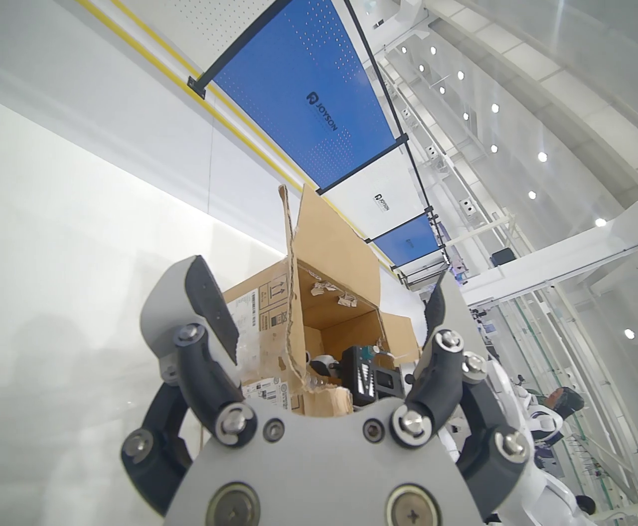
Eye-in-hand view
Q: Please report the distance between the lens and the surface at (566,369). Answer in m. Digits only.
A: 5.17
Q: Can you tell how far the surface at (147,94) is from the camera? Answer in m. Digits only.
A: 1.24
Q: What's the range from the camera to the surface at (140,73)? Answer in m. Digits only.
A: 1.26
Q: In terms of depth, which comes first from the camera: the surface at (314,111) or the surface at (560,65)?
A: surface at (314,111)
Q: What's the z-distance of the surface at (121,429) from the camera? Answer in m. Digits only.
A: 0.22
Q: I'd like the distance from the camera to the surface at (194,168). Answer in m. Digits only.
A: 1.31
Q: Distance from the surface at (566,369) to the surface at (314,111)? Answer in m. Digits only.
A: 7.64
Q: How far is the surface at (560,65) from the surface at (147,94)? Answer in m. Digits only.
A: 7.31
